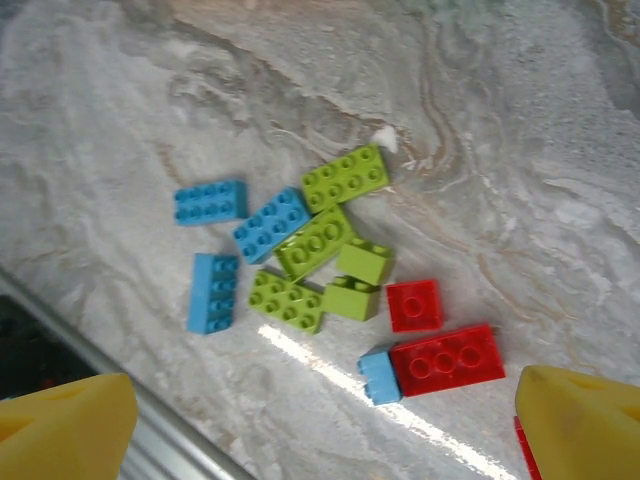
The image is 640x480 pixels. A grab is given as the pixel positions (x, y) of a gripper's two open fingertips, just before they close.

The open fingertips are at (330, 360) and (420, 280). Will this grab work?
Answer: No

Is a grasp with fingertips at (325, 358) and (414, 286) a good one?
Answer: No

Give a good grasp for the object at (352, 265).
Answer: [[330, 264], [399, 293]]

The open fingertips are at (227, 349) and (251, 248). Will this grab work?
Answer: No

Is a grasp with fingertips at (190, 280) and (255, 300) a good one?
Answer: Yes

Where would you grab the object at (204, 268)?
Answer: [[215, 337], [231, 247]]

